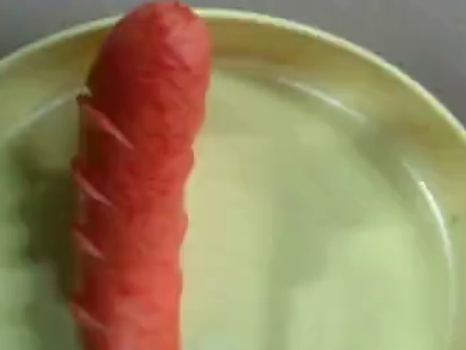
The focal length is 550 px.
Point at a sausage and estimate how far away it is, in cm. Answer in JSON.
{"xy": [141, 106], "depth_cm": 10.1}
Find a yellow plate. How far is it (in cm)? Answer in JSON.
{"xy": [357, 277], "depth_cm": 16.2}
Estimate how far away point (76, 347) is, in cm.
16.1
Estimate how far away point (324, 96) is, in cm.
14.4
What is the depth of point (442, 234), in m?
0.16
